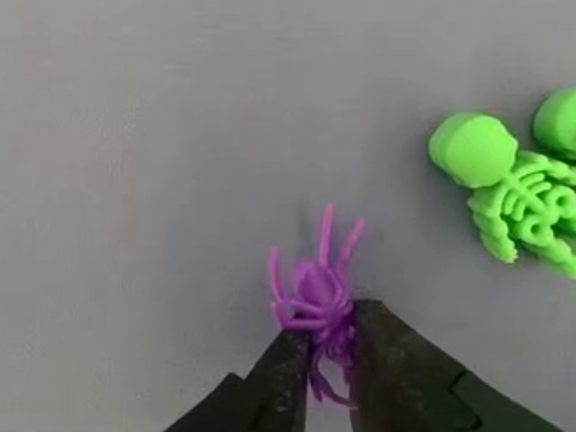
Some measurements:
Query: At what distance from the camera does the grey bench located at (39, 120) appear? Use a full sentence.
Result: From the lens, the grey bench located at (39, 120) is about 3.9 inches away.
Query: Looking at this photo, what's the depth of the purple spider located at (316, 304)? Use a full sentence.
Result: The range from the camera to the purple spider located at (316, 304) is 4.1 inches.
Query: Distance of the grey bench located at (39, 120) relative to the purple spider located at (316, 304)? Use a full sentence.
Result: Between the purple spider located at (316, 304) and the grey bench located at (39, 120), the distance is 2.4 inches.
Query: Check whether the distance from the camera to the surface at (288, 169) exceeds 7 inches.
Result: Nope.
